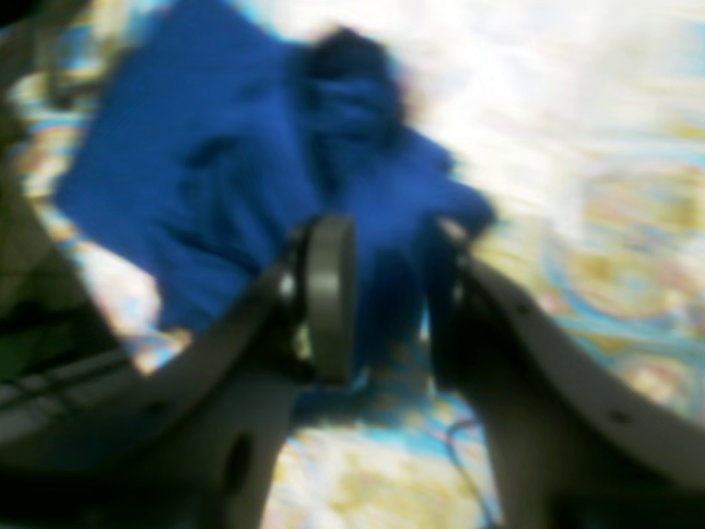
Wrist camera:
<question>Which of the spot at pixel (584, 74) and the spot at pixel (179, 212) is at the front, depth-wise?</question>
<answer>the spot at pixel (584, 74)</answer>
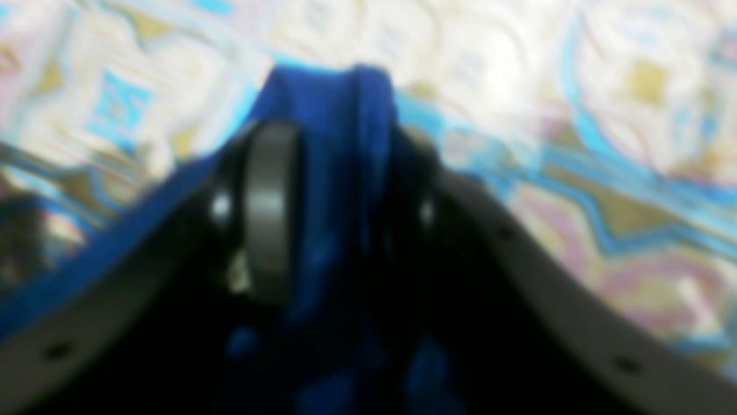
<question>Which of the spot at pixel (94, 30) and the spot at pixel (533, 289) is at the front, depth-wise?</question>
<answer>the spot at pixel (533, 289)</answer>
